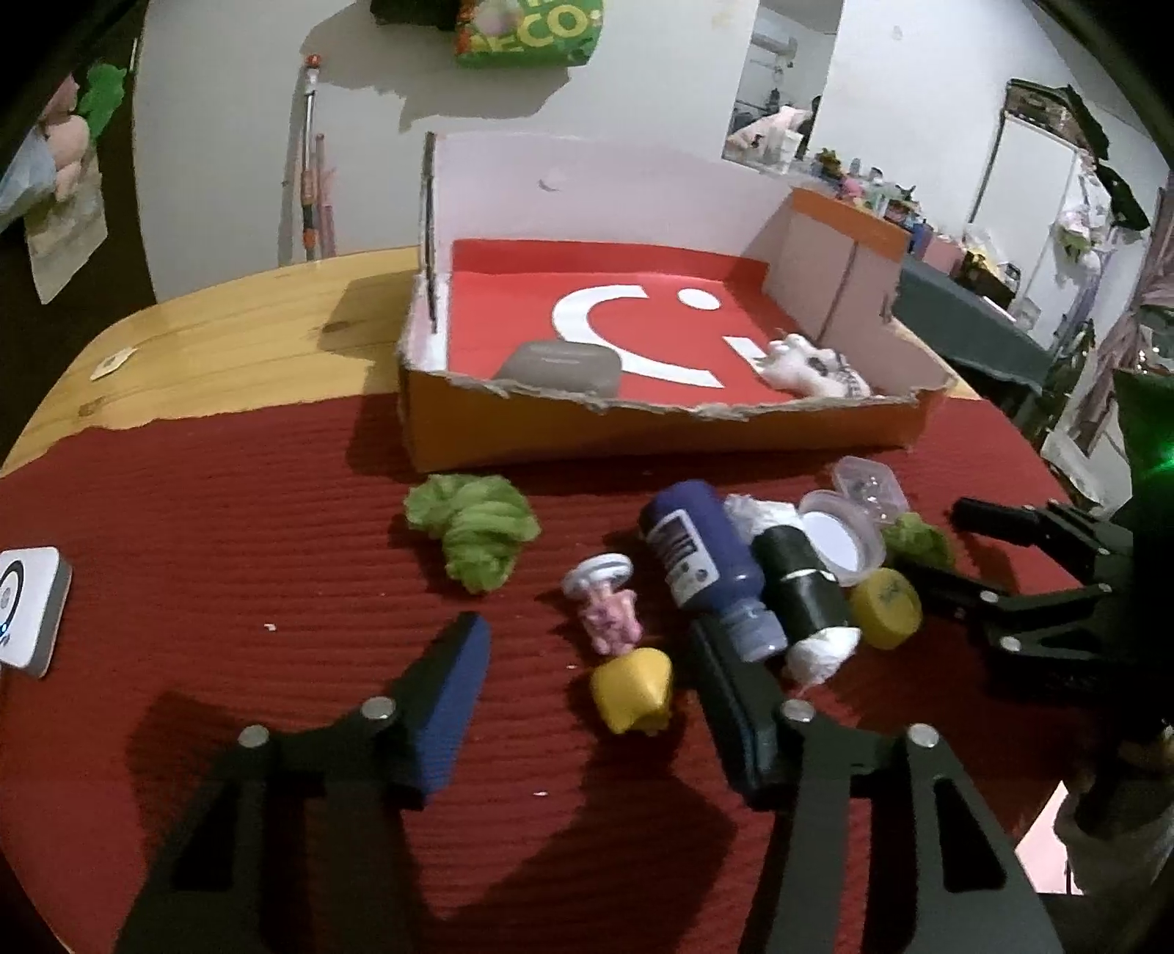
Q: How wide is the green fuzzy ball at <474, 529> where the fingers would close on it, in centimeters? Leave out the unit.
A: 3.7
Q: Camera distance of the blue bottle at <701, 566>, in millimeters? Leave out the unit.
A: 120
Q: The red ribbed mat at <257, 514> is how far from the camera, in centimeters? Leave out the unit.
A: 13.6
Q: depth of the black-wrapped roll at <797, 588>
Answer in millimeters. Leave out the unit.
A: 121
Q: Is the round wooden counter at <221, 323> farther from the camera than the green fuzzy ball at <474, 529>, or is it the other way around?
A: round wooden counter
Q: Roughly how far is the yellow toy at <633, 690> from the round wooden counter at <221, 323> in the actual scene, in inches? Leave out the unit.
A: 14.6
